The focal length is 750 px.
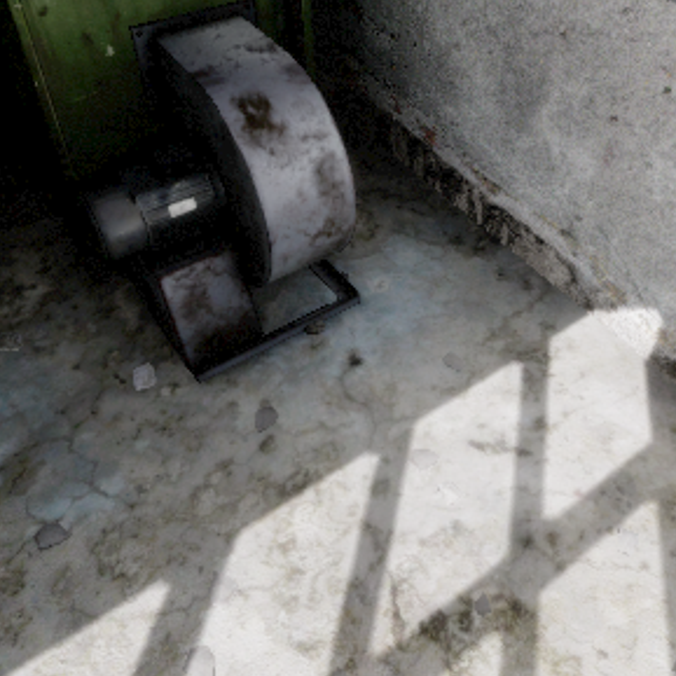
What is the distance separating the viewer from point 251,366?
18.5ft

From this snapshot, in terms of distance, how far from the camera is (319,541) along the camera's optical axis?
4.71m

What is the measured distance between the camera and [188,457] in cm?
516

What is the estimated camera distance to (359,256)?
6352 mm

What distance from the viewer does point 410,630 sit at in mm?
4343

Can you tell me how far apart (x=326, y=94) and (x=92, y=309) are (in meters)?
3.54

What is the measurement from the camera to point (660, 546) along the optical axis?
4525 millimetres

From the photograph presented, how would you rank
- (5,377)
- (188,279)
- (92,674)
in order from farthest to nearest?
(5,377), (188,279), (92,674)

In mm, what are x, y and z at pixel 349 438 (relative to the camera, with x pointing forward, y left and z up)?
(5169, -106, -636)

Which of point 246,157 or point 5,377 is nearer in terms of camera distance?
point 246,157

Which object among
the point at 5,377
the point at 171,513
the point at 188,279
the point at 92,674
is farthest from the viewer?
the point at 5,377

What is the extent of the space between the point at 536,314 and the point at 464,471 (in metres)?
1.54

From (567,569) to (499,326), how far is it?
6.28 ft

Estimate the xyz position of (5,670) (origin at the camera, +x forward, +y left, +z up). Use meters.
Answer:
(4.40, 1.65, -1.64)

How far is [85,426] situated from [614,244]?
12.6ft

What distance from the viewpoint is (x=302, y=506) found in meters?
4.87

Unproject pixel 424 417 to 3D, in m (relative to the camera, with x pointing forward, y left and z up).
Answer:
(5.24, -0.62, -0.52)

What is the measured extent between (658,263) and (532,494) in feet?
5.78

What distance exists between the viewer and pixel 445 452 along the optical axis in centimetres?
505

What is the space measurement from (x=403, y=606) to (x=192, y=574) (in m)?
1.21

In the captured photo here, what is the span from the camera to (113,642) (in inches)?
175

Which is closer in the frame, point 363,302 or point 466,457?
point 466,457

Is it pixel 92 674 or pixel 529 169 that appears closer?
pixel 92 674
